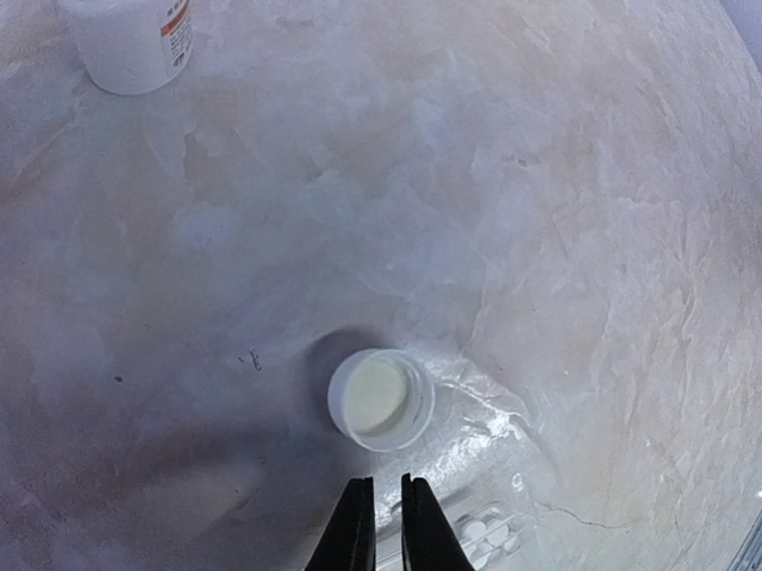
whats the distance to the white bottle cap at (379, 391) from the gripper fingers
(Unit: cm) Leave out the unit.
2.9
